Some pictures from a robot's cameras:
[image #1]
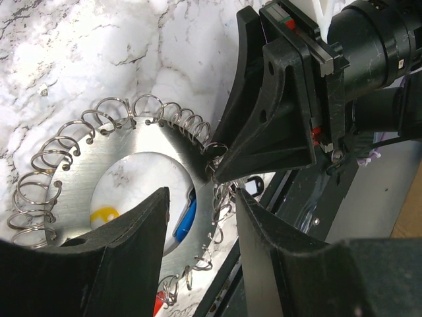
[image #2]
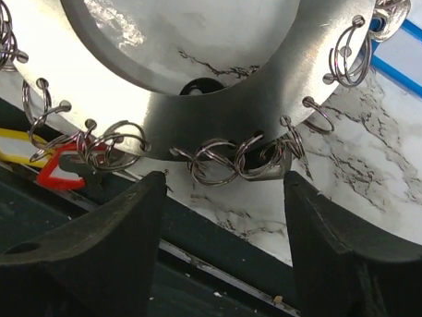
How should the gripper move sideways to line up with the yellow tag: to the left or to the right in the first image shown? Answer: left
